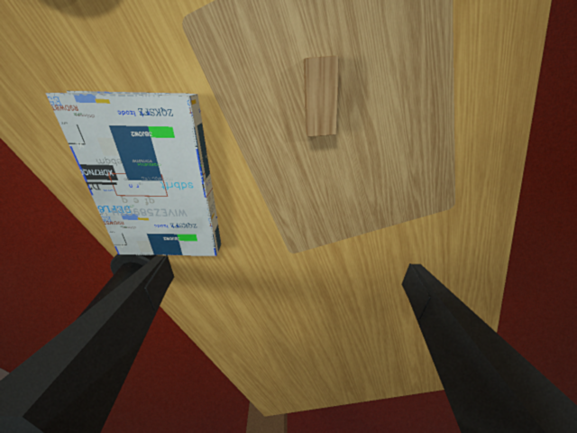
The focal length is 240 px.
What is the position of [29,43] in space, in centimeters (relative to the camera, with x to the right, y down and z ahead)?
(-30.2, -20.1, 28.1)

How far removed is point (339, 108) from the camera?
0.32 metres

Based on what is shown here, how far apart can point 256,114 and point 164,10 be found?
0.14 m

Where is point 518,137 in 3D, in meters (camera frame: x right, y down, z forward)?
(0.321, -0.110, 0.336)

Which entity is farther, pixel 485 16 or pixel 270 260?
pixel 270 260

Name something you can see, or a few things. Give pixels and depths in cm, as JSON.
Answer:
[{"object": "book", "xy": [144, 168], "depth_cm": 32.6}, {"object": "block", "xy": [321, 95], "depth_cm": 27.2}]

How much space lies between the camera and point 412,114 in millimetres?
320

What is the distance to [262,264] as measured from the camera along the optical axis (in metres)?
0.46

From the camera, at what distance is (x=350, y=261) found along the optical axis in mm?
454

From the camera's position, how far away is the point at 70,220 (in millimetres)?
1275

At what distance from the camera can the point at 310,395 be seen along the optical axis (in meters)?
0.73

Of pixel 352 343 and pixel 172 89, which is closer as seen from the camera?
pixel 172 89

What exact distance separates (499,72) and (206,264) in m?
0.52

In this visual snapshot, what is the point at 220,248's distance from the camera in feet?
1.44

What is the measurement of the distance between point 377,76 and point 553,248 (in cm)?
179.6

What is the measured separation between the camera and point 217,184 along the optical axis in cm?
37.3

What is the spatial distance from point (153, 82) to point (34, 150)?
0.700 feet

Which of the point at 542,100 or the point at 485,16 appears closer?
the point at 485,16
